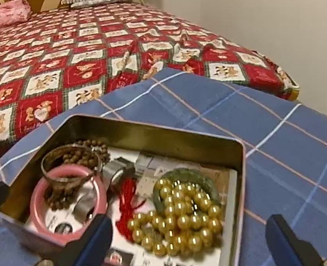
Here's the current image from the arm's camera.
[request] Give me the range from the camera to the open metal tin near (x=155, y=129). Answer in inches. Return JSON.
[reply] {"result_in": 10}
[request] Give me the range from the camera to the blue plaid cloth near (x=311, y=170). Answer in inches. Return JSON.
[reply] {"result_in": 10}
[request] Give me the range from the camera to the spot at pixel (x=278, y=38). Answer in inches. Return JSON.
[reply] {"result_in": 56}
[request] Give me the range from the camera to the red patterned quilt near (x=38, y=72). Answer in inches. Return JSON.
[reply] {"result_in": 19}
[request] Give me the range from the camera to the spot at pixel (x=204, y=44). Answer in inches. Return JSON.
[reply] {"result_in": 25}
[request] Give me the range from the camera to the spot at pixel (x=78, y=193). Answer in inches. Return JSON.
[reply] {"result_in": 9}
